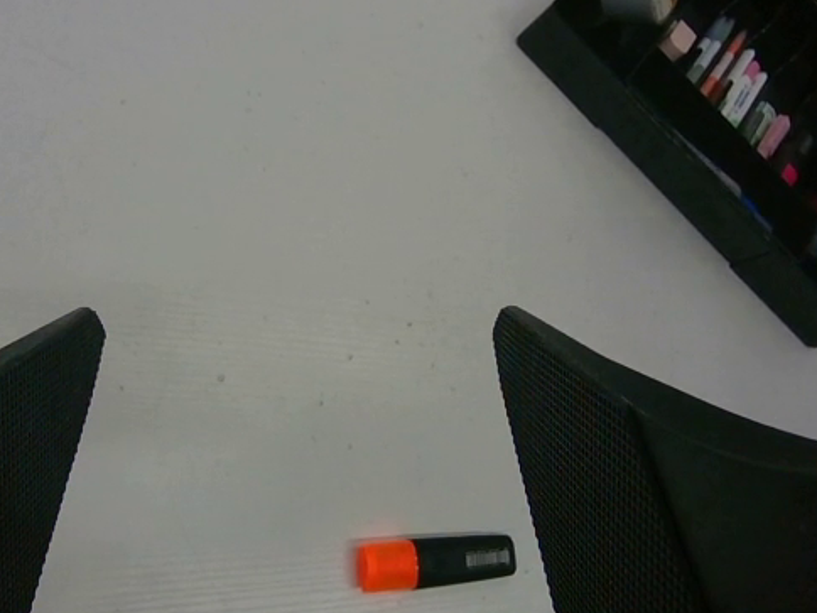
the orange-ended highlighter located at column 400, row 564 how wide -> 2.6 centimeters
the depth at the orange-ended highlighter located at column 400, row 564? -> 37.6 centimeters
